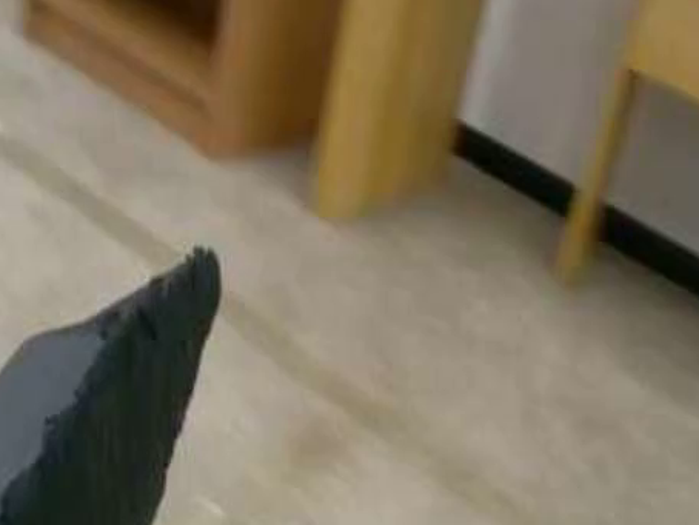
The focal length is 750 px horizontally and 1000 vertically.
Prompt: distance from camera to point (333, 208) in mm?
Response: around 1075 millimetres

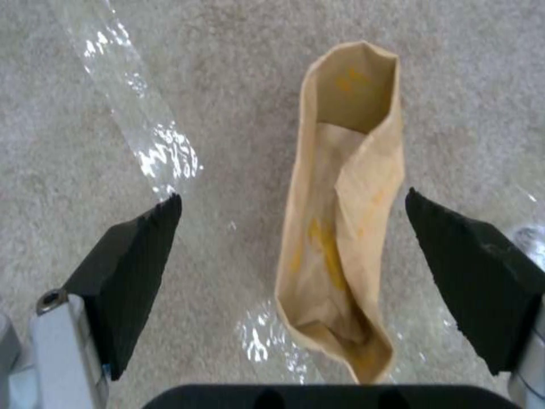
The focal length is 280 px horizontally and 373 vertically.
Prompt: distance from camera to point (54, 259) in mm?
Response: around 210 millimetres

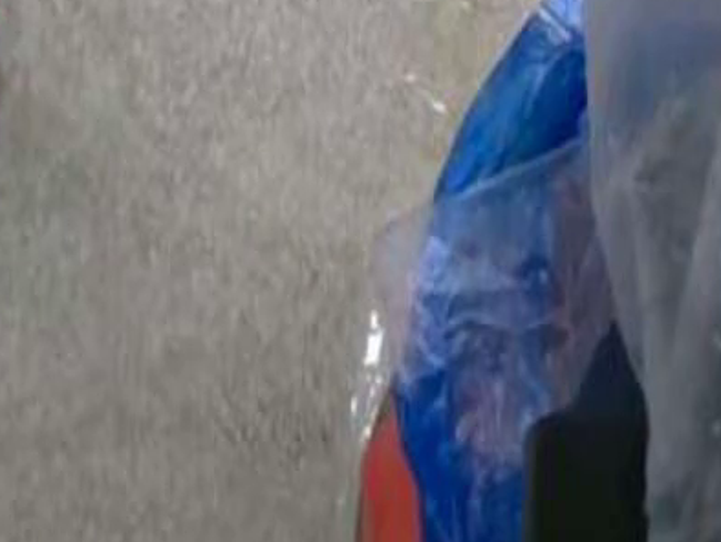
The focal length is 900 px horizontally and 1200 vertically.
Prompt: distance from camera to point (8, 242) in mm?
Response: around 382 millimetres

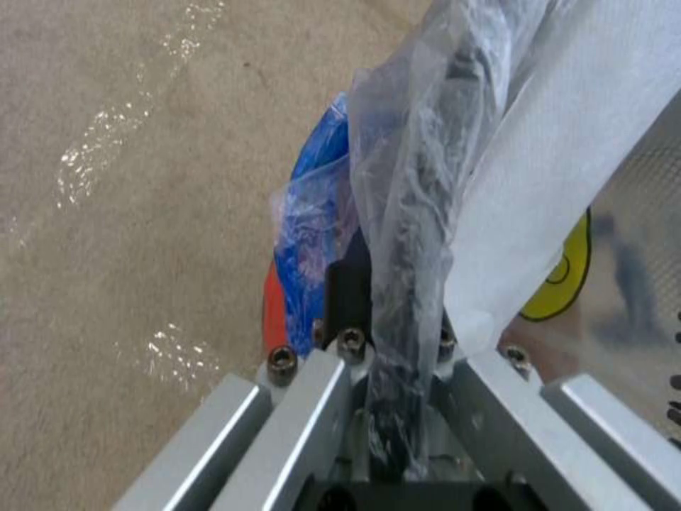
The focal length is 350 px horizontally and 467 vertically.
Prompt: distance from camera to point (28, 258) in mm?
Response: around 330 millimetres

